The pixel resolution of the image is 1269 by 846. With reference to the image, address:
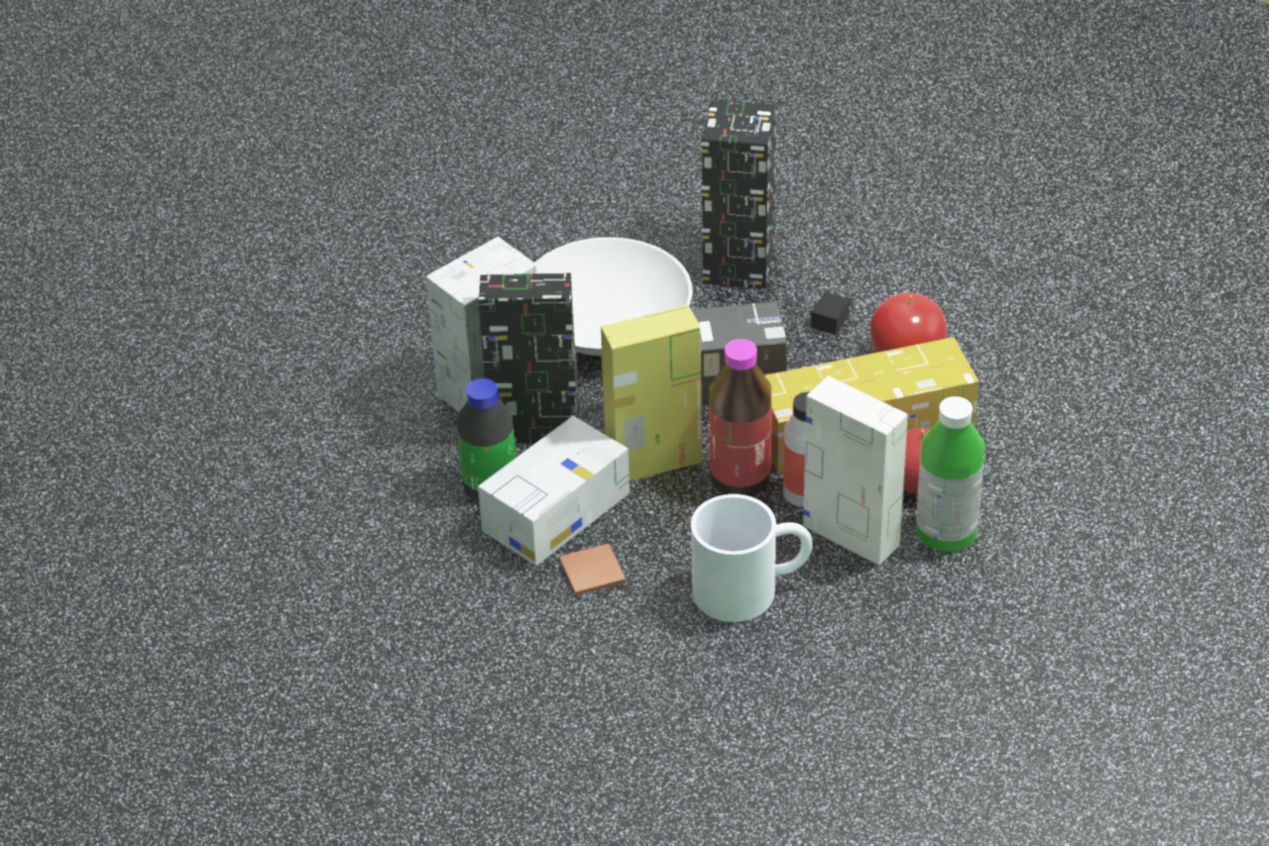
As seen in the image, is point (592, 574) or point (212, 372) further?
point (212, 372)

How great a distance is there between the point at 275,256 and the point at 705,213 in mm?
494

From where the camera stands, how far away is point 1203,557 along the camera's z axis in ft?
8.409

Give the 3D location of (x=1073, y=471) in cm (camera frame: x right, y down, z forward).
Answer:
(44.2, 4.8, 265.6)

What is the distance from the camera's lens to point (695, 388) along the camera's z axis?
8.555 ft

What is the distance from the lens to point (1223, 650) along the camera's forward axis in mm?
2473

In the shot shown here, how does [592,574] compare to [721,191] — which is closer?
[592,574]

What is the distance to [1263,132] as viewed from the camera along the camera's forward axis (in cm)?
306.7

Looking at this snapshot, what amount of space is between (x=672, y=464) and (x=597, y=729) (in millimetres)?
351

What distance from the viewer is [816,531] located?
2.598 m

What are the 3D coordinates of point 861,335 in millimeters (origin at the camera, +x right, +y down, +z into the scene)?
(242, -94, 2819)

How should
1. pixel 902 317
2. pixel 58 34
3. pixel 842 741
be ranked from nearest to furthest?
pixel 842 741 < pixel 902 317 < pixel 58 34

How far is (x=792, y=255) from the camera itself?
2.922 m

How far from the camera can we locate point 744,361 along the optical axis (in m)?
2.538

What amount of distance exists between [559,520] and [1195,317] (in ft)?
2.462

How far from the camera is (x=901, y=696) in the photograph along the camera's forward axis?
8.006 ft

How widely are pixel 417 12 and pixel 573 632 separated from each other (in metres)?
1.081
